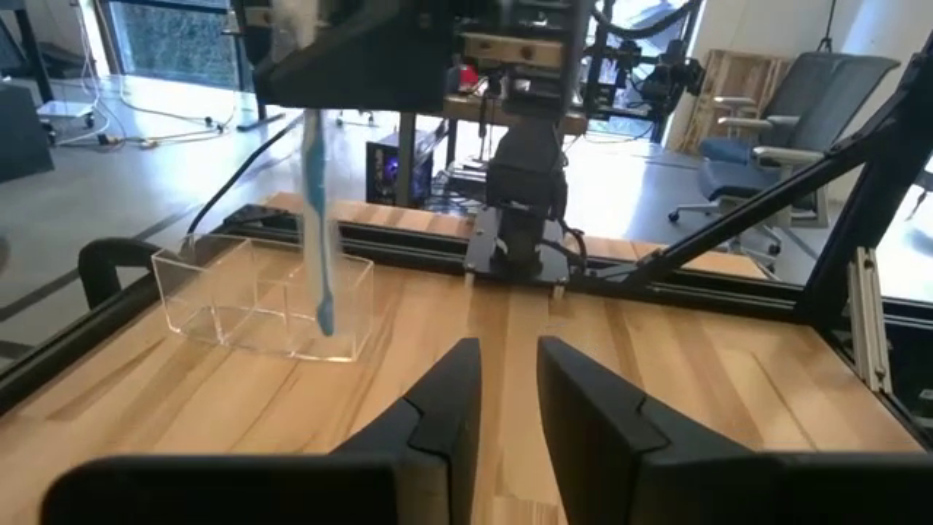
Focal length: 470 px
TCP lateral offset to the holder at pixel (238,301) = Left: 23 centimeters.
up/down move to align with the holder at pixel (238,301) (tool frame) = Down: 13 centimeters.
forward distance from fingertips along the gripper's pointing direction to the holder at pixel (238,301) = 31 centimeters.
